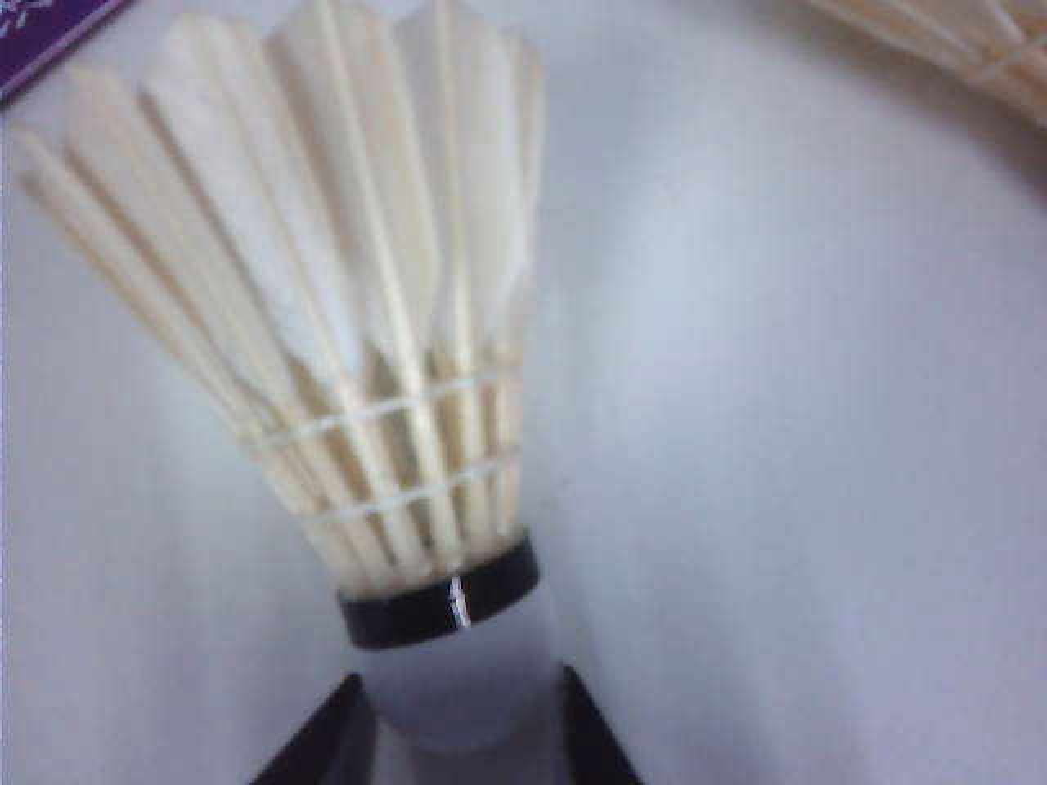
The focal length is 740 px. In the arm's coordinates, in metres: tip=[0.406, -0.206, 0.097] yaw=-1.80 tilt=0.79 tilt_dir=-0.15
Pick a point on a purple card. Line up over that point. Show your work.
Purple card: at (41, 31)
Going straight down, the gripper lands at: (464, 692)
Offset right in the picture ≈ -0.084 m
Offset up in the picture ≈ 0.108 m
Picture right, in the arm's axes = (cos(yaw), sin(yaw)) = (cos(-1.80), sin(-1.80)) = (-0.227, -0.974)
Picture up, in the arm's axes = (-sin(yaw), cos(yaw)) = (0.974, -0.227)
Move = offset right × picture right + offset up × picture up = -0.084 × (-0.227, -0.974) + 0.108 × (0.974, -0.227) = (0.124, 0.057) m
Goal = tip + move = (0.406, -0.206) + (0.124, 0.057) = (0.530, -0.149) m
Length of the move = √(0.124² + 0.057²) = 0.136 m
Lined up already (within 0.02 m)? 0.136 ≥ 0.02, so no
